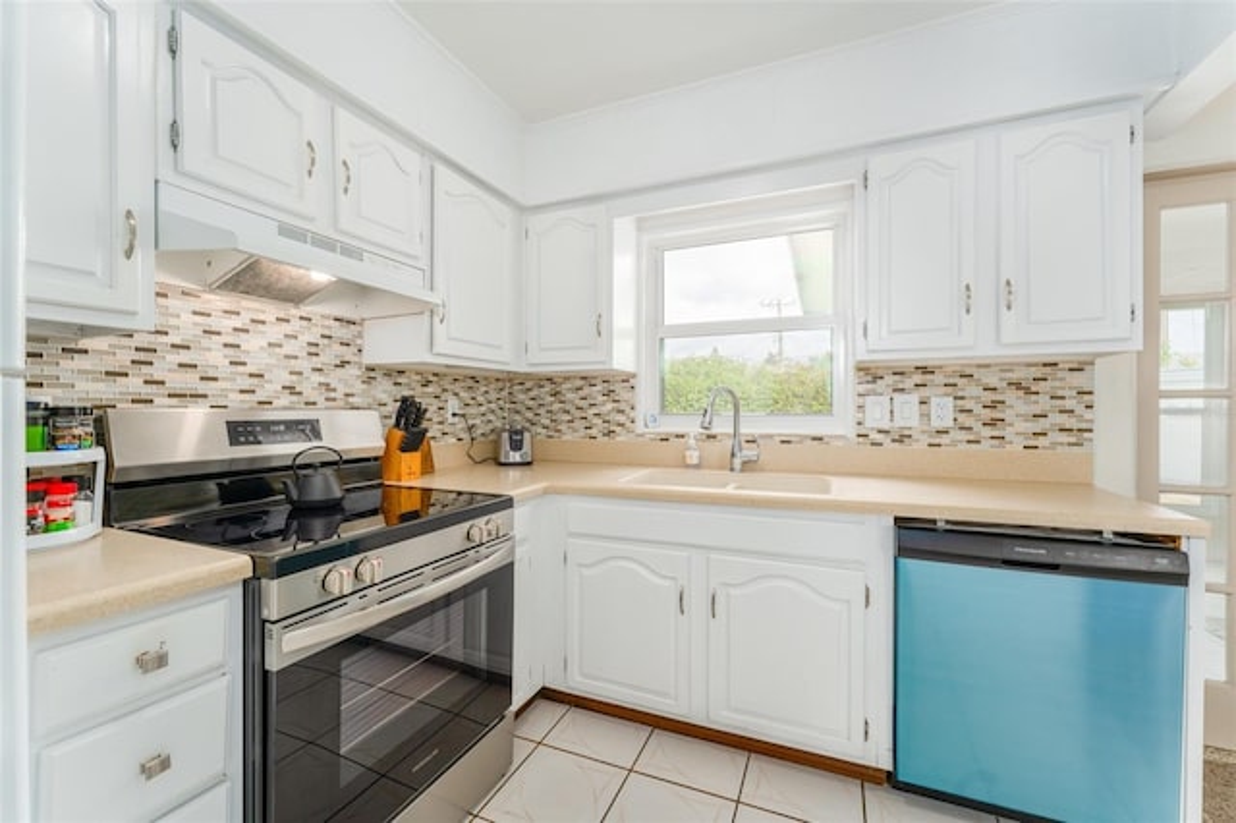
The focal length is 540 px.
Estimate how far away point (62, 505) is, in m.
1.034
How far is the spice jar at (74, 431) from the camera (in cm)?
108.4
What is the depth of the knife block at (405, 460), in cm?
198.8
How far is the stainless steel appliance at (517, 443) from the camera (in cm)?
250.6
